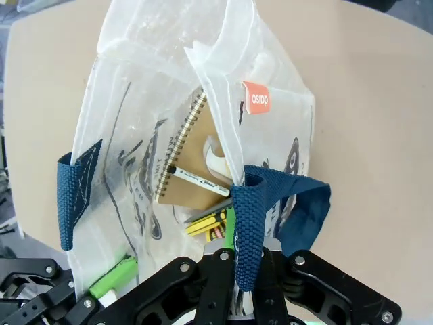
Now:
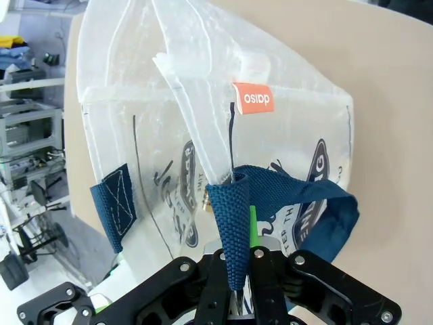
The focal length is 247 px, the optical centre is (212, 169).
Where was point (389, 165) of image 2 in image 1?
[332, 144]
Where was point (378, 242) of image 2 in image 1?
[330, 218]
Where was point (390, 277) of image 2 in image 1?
[348, 250]
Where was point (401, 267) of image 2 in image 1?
[357, 240]
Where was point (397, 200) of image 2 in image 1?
[344, 176]
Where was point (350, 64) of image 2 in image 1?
[289, 52]
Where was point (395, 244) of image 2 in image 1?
[347, 218]
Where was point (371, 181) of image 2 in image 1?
[316, 161]
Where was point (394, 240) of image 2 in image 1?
[345, 214]
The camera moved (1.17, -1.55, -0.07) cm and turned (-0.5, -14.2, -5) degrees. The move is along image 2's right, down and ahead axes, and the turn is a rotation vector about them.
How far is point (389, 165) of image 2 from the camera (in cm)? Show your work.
Same point in image 1: (332, 144)
Lens distortion: too large to triangulate
Estimated depth ≈ 28.5 cm
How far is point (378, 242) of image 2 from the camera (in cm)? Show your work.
Same point in image 1: (330, 218)
Lens distortion: too large to triangulate
Estimated depth ≈ 30.6 cm
